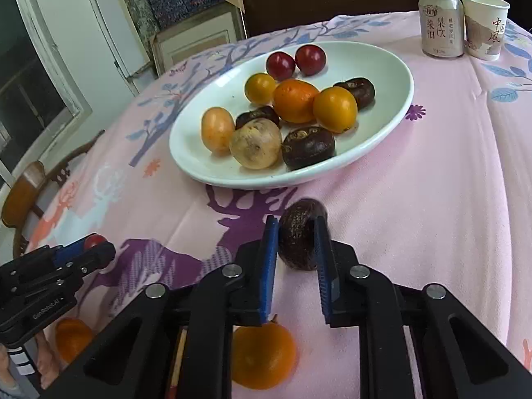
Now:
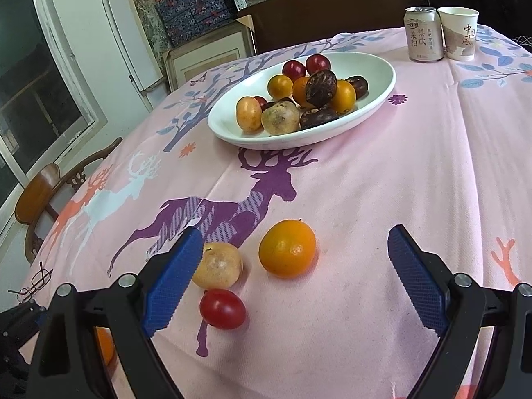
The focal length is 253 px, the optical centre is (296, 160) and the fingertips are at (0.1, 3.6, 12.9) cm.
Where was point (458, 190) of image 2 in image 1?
[491, 272]
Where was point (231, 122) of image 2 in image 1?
[197, 139]
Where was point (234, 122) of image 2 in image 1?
[200, 141]
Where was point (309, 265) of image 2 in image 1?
[286, 375]
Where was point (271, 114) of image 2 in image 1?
[241, 141]
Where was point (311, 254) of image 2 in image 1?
[288, 364]
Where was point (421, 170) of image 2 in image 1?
[446, 236]
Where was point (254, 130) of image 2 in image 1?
[225, 153]
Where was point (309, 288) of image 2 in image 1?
[287, 394]
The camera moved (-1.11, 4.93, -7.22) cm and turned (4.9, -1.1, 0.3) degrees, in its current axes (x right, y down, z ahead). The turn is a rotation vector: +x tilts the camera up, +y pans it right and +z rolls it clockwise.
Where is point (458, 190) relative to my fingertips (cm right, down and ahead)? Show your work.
In image 1: (491, 272)
Lens distortion: too large to triangulate
Depth by eye ≈ 16.9 cm
Right of the camera ≈ 12.8 cm
Down from the camera ≈ 2.4 cm
Offset = (right, down, depth) - fingertips = (12.8, 2.4, 16.9) - (0.1, 3.6, 12.9) = (12.7, -1.2, 4.0) cm
Between the fingers? no
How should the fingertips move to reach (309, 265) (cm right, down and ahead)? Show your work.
In image 1: (286, 375)
Lens distortion: too large to triangulate
Depth by eye ≈ 15.4 cm
Right of the camera ≈ 0.8 cm
Down from the camera ≈ 6.8 cm
Offset = (right, down, depth) - fingertips = (0.8, 6.8, 15.4) - (0.1, 3.6, 12.9) = (0.7, 3.2, 2.5) cm
Between the fingers? no
